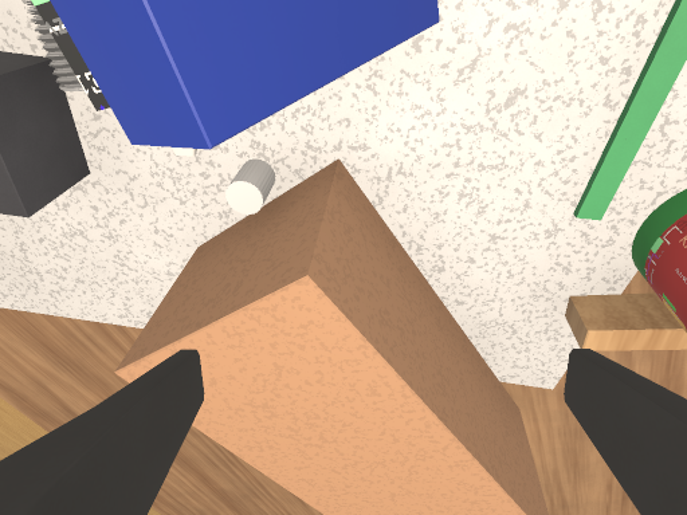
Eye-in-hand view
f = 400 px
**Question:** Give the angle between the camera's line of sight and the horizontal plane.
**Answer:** 53 degrees

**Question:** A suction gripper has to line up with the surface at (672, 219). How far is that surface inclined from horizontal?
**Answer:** 89 degrees

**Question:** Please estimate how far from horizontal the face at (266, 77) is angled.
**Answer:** 59 degrees

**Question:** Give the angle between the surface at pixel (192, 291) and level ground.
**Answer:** 90 degrees

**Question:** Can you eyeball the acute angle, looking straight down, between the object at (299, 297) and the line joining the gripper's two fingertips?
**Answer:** 57 degrees

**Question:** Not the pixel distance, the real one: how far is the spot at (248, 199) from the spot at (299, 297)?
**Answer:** 3.1 in

